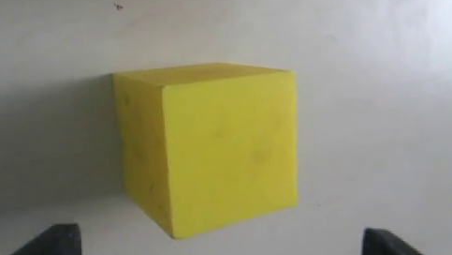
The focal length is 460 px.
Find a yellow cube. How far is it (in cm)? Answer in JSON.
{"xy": [208, 129], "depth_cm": 17.4}
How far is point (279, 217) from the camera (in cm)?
28.2
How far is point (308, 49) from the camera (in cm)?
26.8
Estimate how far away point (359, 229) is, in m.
0.320
